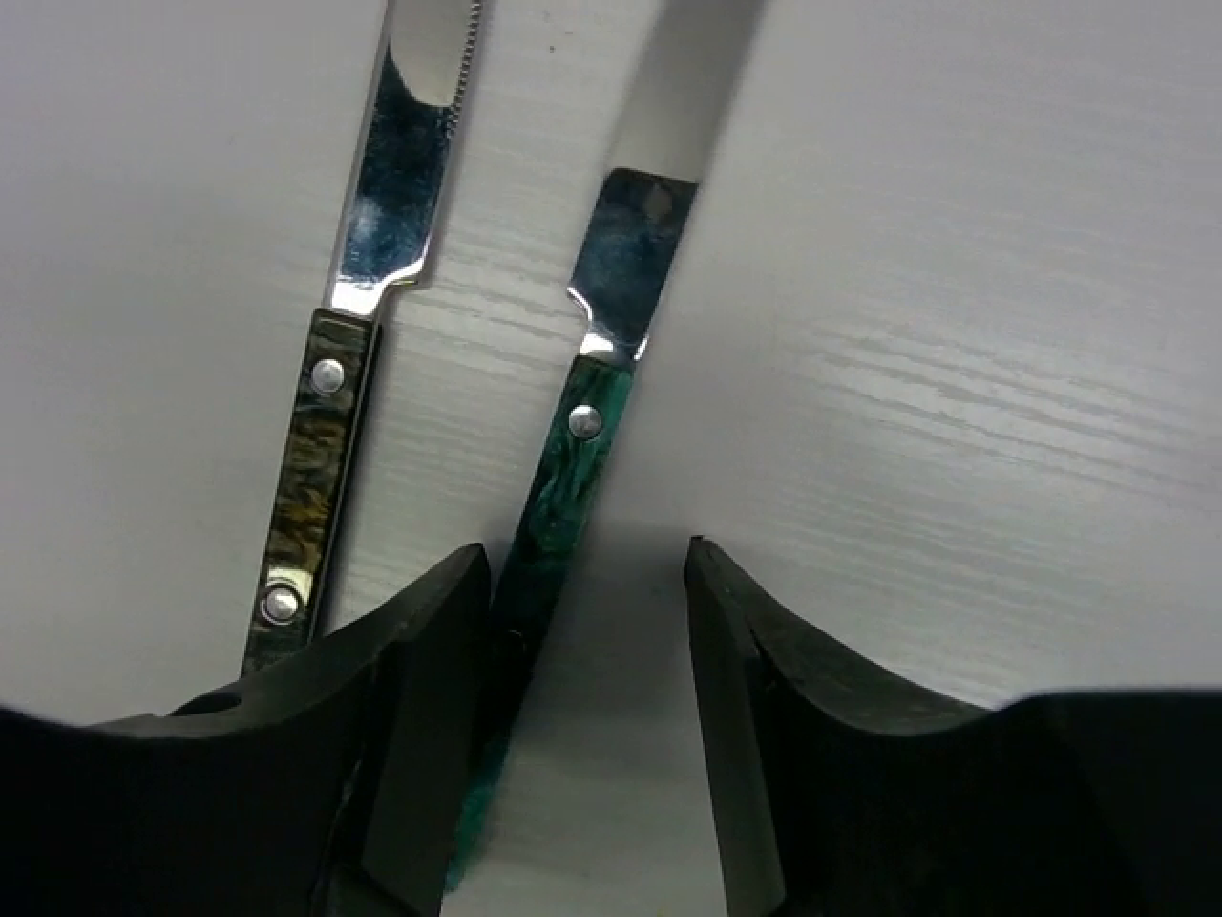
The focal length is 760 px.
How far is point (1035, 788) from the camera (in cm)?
3.4
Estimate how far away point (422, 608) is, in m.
0.11
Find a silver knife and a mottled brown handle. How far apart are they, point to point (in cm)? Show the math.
Silver knife: pixel (430, 37), depth ~ 13.6 cm
Mottled brown handle: pixel (325, 428), depth ~ 14.2 cm
Offset in the image plane ~ 7.4 cm
Depth offset = 14.2 - 13.6 = 0.6 cm
Distance = sqrt(offset in the image plane**2 + depth offset**2) = sqrt(7.4**2 + 0.6**2) = 7.4 cm
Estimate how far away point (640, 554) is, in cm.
14.8
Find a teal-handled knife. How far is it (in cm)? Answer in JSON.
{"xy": [684, 81], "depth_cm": 13.7}
